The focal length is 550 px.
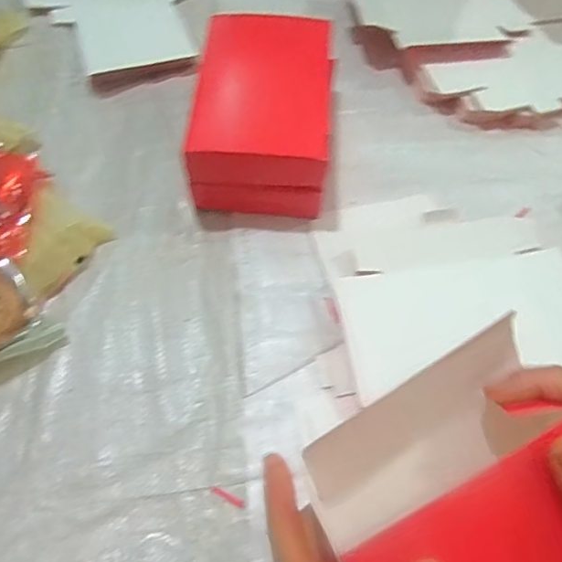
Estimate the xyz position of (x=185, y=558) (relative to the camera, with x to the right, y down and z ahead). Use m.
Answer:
(-0.071, 0.204, 0.402)

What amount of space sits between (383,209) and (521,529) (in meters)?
0.34

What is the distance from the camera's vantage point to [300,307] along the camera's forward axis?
50.1 cm

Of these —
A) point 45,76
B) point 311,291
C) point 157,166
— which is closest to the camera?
point 311,291

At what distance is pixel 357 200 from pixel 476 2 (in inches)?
12.45

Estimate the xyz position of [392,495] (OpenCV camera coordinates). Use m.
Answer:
(0.058, 0.112, 0.287)

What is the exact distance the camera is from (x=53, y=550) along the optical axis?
0.41m

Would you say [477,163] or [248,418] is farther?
[477,163]

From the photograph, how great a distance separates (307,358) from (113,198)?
25.2 centimetres

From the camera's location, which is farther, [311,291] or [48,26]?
[48,26]

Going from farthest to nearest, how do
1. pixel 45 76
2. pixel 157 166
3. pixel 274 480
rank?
pixel 45 76 → pixel 157 166 → pixel 274 480

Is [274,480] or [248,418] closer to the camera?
[274,480]

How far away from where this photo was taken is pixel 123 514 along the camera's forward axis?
0.42 m

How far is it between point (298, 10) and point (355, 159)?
249 mm

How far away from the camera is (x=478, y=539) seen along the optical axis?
0.27 metres

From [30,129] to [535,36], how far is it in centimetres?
57.7

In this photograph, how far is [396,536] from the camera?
10.48 inches

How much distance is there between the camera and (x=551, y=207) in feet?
1.79

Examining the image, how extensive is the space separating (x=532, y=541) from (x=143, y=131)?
1.673 ft

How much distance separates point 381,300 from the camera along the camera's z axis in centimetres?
49.3

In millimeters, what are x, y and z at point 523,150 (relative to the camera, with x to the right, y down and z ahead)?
(254, -137, 582)

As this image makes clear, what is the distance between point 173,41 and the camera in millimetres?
662

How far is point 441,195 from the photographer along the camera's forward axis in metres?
0.56
